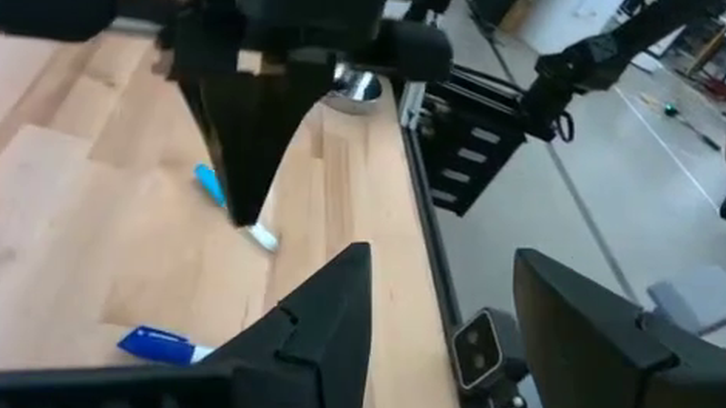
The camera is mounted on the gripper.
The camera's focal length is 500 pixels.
Operator: Figure out whether the blue cap at <155, 345> lies left or right of the hand.
Robot: Left.
Operator: Vertically, in the gripper's view, how far is the blue cap at <155, 345> from the jaws' center line? A rough figure will do. Write numbers in words.
Robot: Twelve centimetres down.
Operator: Estimate how much forward motion is left before the fingertips draw even with the blue cap at <155, 345>. A rough figure will do. Write numbers in words.
Robot: Thirteen centimetres.
